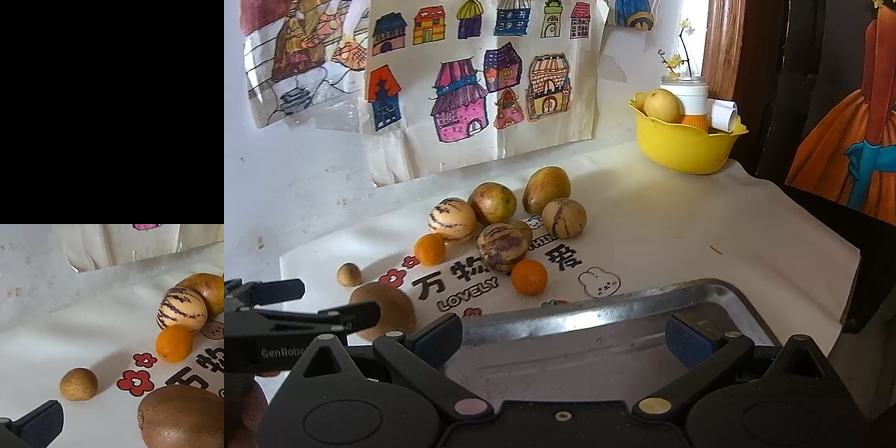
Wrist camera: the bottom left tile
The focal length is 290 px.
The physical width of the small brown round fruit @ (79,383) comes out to 3.1 centimetres.
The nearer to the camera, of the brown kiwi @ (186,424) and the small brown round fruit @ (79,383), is the brown kiwi.
